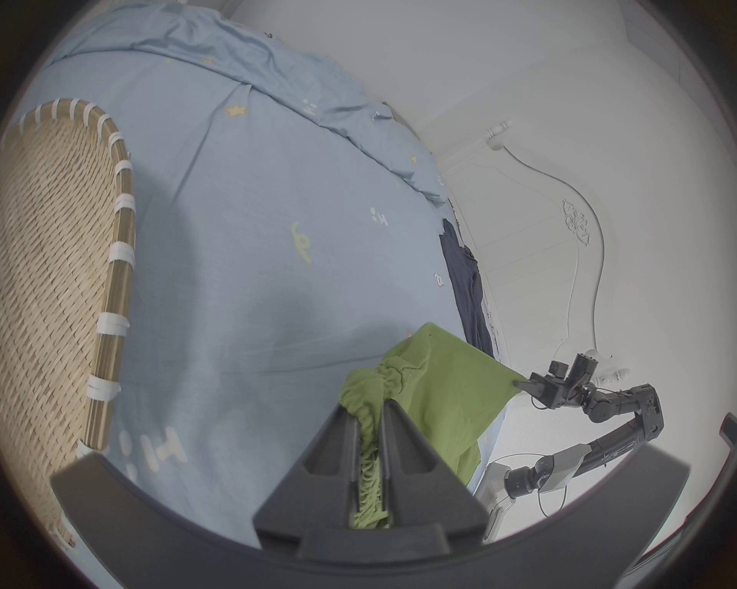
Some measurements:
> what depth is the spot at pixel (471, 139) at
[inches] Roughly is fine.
About 39 inches.
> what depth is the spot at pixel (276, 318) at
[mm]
About 169 millimetres.
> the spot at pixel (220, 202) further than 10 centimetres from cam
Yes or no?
Yes.
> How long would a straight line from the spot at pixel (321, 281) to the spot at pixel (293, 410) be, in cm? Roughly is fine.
About 14 centimetres.
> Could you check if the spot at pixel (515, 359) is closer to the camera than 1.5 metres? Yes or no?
Yes.
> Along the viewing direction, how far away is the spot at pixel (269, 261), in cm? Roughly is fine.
About 18 centimetres.
